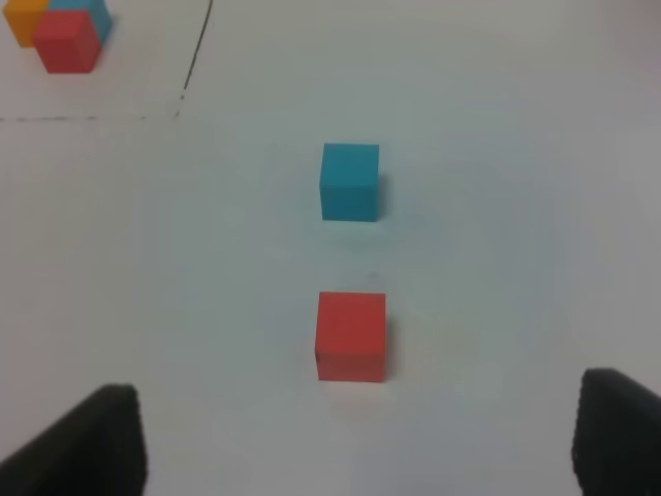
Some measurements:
**Question:** Which is nearer in depth, the teal-blue cube at (350,183) or the matte red cube at (350,336)?
**Answer:** matte red cube

**Question:** How wide should I open the fingers to get around the matte red cube at (350,336) (cm)?
**Answer:** 4.0

**Question:** Does the teal-blue cube at (350,183) measure less than 2 cm from side to side? (yes/no)
**Answer:** no

**Question:** Distance from the teal-blue cube at (350,183) to the matte red cube at (350,336) (cm)?
**Answer:** 12.0

